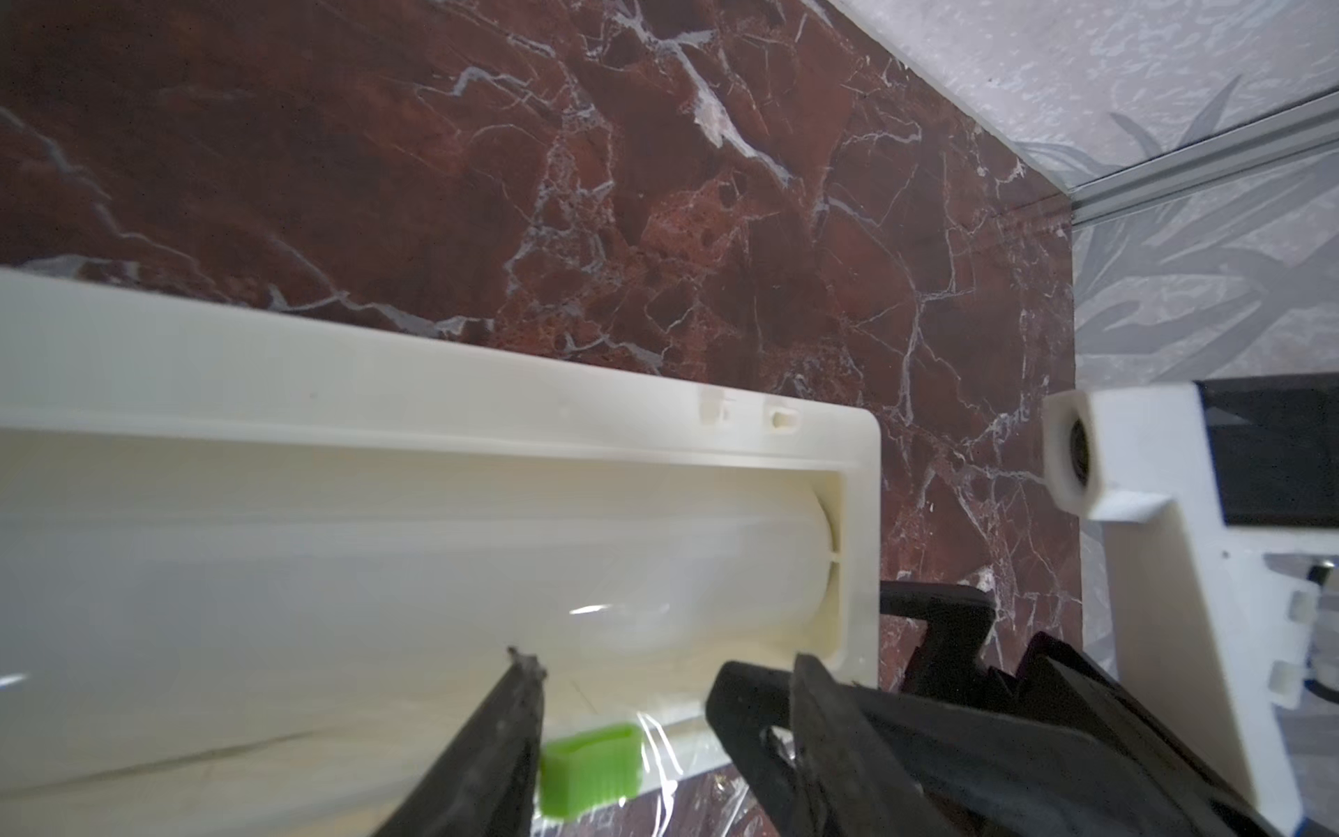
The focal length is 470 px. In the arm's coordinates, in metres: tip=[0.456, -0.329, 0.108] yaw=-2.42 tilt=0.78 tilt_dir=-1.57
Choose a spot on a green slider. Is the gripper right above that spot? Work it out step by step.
Green slider: pixel (591, 768)
Where the gripper would land: (528, 583)
Offset right in the picture ≈ -0.012 m (as if seen from straight overhead; perspective puts the point's pixel right of the landing spot)
Offset up in the picture ≈ -0.017 m
Picture right, in the arm's axes = (cos(yaw), sin(yaw)) = (cos(-2.42), sin(-2.42)) = (-0.751, -0.661)
Picture up, in the arm's axes = (-sin(yaw), cos(yaw)) = (0.661, -0.751)
Move = offset right × picture right + offset up × picture up = -0.012 × (-0.751, -0.661) + (-0.017) × (0.661, -0.751) = (-0.002, 0.021) m
New position = tip + move = (0.456, -0.329) + (-0.002, 0.021) = (0.454, -0.308) m
Length of the move = √((-0.002)² + 0.021²) = 0.021 m
Lined up (within 0.02 m)? 0.021 ≥ 0.02, so no
